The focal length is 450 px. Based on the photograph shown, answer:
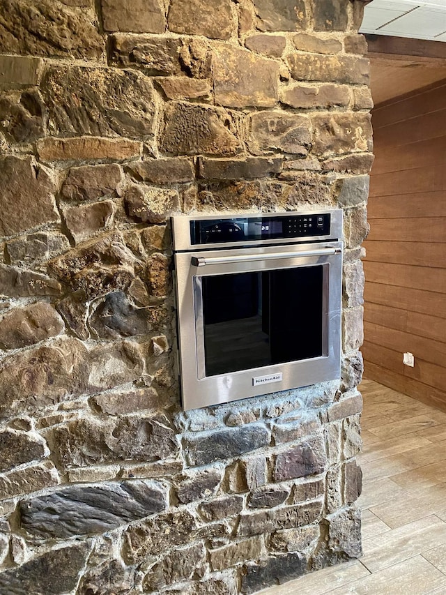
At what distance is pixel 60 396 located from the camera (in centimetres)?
153

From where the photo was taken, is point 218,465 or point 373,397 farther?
point 373,397

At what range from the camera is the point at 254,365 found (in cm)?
175

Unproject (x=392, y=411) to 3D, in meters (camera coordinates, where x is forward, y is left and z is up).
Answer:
(3.37, -1.28, -0.86)

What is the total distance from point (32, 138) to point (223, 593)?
1867 mm

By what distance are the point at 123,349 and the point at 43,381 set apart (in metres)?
0.28

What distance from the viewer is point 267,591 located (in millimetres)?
1874

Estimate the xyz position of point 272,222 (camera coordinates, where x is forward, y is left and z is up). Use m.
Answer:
(1.67, -0.18, 0.28)

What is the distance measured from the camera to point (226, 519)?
5.89ft

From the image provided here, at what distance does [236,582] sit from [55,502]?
33.4 inches

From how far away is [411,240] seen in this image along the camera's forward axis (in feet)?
11.4

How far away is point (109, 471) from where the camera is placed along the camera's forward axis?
1618mm

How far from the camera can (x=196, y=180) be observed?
5.18 ft

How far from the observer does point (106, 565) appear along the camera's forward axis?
1.65m

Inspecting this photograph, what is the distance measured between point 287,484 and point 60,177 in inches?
58.6

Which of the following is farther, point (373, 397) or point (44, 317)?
point (373, 397)

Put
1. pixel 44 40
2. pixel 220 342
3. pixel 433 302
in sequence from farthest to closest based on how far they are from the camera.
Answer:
pixel 433 302 → pixel 220 342 → pixel 44 40

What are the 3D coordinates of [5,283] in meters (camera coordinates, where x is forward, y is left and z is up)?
(1.42, 0.69, 0.04)

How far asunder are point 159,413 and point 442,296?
96.9 inches

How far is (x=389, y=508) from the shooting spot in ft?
7.63

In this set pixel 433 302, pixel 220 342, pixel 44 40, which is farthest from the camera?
pixel 433 302

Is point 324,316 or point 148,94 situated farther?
point 324,316

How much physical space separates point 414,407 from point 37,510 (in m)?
2.84
